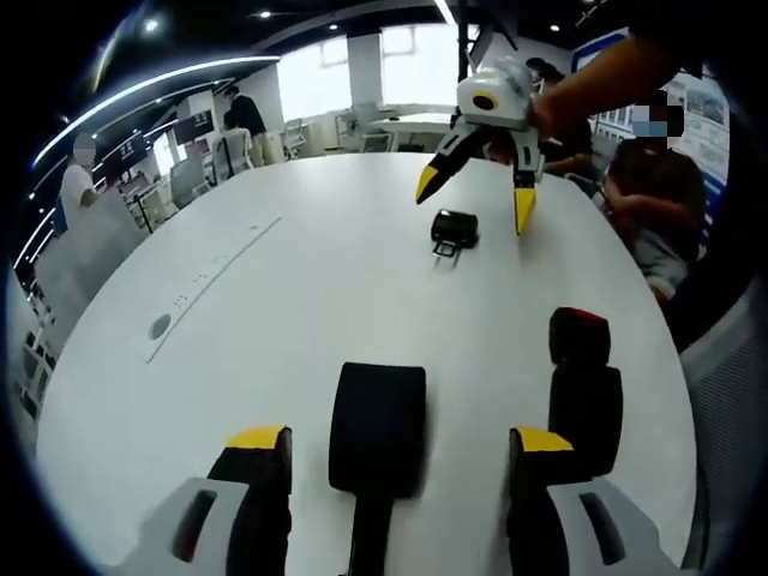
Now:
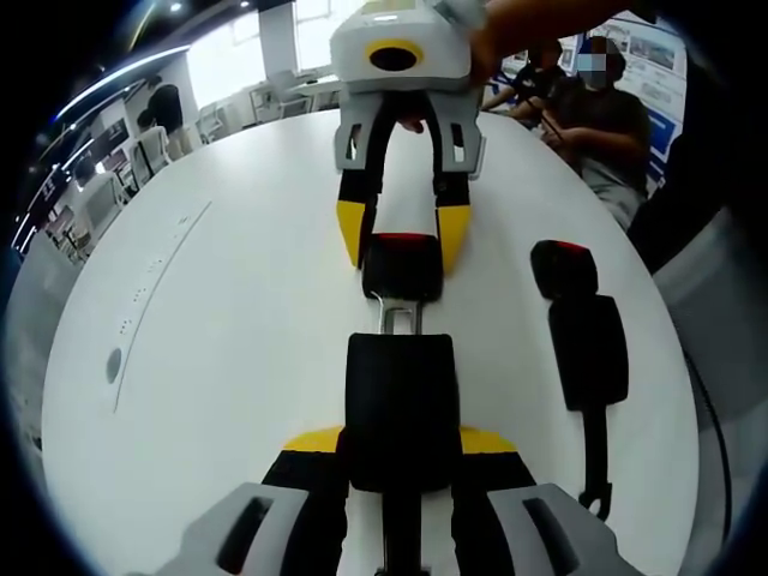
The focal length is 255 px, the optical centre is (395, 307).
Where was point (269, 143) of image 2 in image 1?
[348, 172]
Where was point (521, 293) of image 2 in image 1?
[534, 354]
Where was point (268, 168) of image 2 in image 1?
[339, 198]
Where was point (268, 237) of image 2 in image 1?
[325, 261]
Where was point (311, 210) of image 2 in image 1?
[367, 246]
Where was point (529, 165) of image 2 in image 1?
[579, 232]
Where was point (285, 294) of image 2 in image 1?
[326, 313]
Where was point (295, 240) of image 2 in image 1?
[347, 270]
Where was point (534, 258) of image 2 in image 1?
[552, 322]
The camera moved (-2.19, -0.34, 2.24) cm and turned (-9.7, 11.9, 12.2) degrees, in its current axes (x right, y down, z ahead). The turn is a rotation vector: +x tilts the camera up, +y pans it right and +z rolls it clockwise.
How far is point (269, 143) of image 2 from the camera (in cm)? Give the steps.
Match in image 1: (348, 172)
Lens distortion: too large to triangulate
Depth ≈ 37.4 cm
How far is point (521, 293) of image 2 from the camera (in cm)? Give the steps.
Match in image 1: (534, 354)
Lens distortion: too large to triangulate
Depth ≈ 17.1 cm
